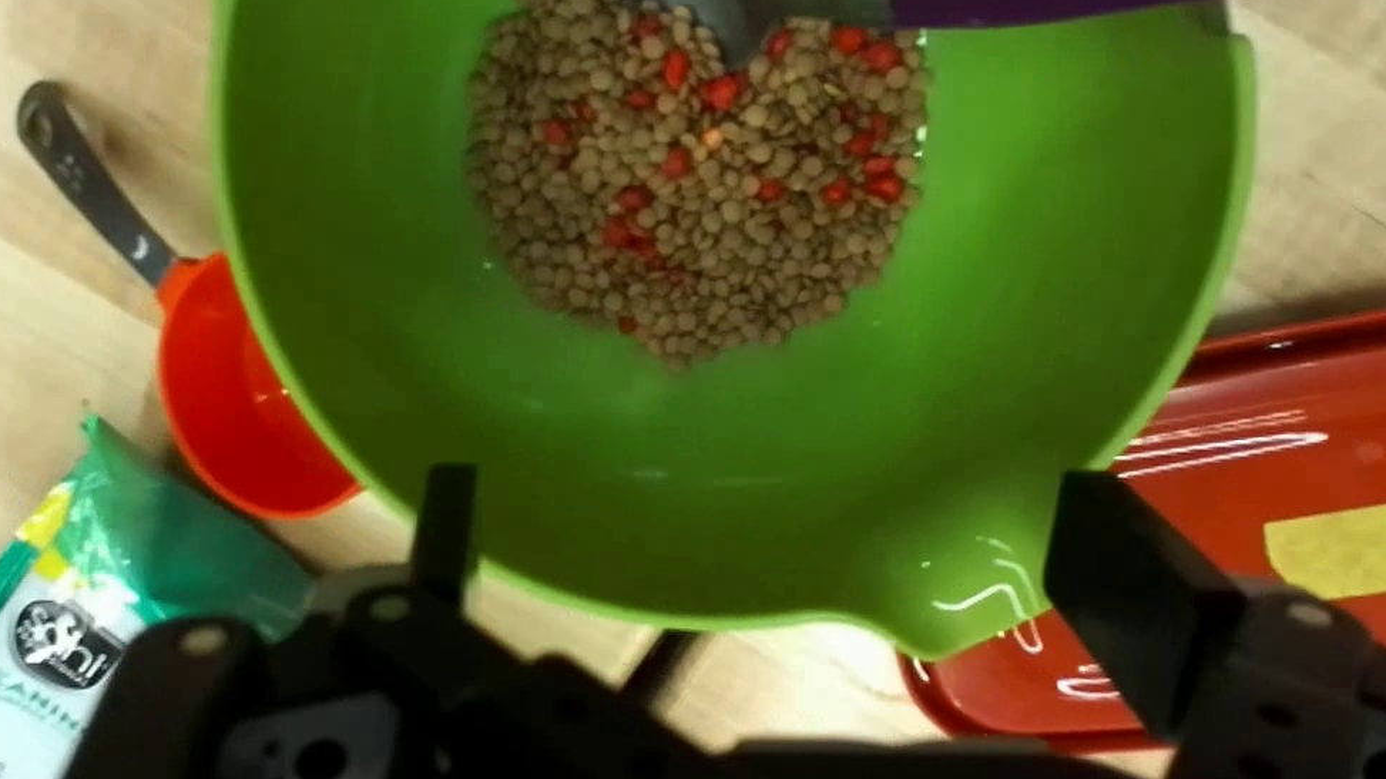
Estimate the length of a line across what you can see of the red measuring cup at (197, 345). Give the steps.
True size ≈ 14.3 cm
Opposite edges: (44, 81), (297, 517)
Size in pixels = sqrt((297 - 44)^2 + (517 - 81)^2) = 504 px
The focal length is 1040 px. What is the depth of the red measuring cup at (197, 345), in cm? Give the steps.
Distance = focal length * true size / size in pixels = 1040 * 14.3 / 504 = 29.5 cm
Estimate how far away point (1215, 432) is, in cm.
26.9
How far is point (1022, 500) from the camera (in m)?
0.212
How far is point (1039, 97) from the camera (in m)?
0.229
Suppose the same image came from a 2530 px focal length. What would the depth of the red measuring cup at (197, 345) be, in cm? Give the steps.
Distance = focal length * true size / size in pixels = 2530 * 14.3 / 504 = 71.8 cm
